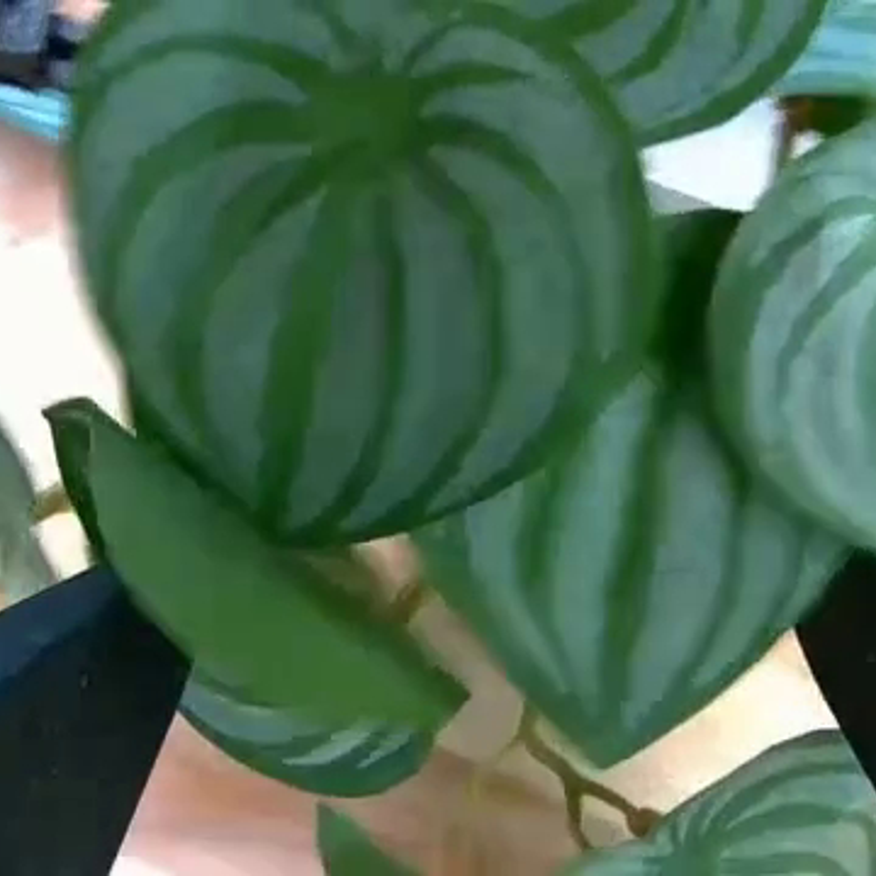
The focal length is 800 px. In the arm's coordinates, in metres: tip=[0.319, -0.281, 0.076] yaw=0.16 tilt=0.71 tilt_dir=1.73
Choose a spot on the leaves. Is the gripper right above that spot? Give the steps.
Leaves: at (378, 293)
Spot straight below the gripper: (520, 571)
Error right in the image ≈ -0.016 m
Error up in the image ≈ 0.014 m
Image right, in the arm's axes = (cos(yaw), sin(yaw)) = (cos(0.16), sin(0.16)) = (0.987, 0.159)
Image up, in the arm's axes = (-sin(yaw), cos(yaw)) = (-0.159, 0.987)
Move = error right * image right + error up * image up = -0.016 * (0.987, 0.159) + 0.014 * (-0.159, 0.987) = (-0.018, 0.011) m
Target = tip + move = (0.319, -0.281) + (-0.018, 0.011) = (0.301, -0.270) m
Length of the move = sqrt((-0.018)^2 + 0.011^2) = 0.021 m
Lined up (within 0.02 m)? 0.021 >= 0.02, so no
